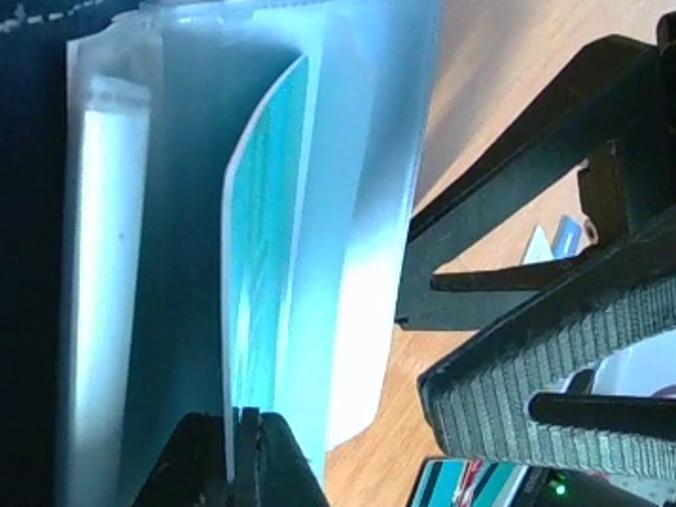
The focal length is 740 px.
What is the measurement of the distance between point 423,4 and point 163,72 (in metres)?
0.06

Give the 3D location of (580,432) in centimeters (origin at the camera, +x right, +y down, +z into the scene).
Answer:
(3.8, 2.8, 12.7)

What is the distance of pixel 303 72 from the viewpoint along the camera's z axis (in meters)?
0.11

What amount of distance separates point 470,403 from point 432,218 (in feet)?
0.16

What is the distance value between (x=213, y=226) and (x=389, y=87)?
0.04 m

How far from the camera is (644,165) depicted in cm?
16.7

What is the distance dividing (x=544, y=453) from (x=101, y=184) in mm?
89

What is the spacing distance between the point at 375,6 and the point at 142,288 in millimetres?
59

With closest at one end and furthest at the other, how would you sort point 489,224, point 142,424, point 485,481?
point 142,424 → point 489,224 → point 485,481

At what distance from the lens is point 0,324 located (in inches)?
3.09

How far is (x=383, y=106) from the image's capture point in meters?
0.13

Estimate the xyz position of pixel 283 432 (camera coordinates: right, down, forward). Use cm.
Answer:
(-0.6, 2.0, 8.6)

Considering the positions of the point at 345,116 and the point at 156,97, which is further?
the point at 345,116

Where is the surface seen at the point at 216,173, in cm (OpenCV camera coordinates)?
(-1.6, -1.1, 9.9)

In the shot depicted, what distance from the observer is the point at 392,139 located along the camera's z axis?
134 millimetres

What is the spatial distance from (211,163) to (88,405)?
0.04 metres

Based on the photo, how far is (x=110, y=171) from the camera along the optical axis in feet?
0.23

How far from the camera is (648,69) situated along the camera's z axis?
0.16 metres

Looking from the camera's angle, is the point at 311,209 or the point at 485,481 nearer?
the point at 311,209

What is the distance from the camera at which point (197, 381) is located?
108 millimetres

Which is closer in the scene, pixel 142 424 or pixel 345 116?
pixel 142 424

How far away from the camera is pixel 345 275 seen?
0.14m

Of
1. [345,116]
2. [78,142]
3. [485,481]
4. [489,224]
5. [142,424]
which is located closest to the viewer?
[78,142]
